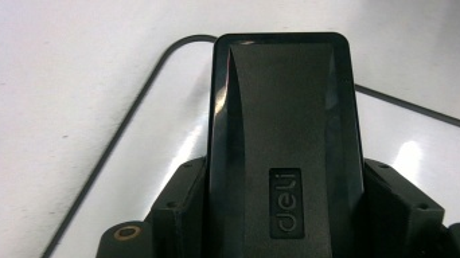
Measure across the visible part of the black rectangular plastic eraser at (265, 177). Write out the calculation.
Real size ≈ 4.3 cm
Edge pixels: (209, 177), (361, 177)
Size in the image = 361 - 209 = 152 px
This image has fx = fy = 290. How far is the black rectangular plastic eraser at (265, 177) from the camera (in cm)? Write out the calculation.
Distance from the camera = focal length · real size / size in the image = 290 · 4.3 / 152 = 8.2 cm
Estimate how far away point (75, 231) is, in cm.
11.9
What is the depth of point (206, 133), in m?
0.129
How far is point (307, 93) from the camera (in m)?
0.088
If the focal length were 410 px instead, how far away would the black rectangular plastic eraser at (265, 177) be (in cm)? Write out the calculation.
Distance from the camera = focal length · real size / size in the image = 410 · 4.3 / 152 = 11.6 cm
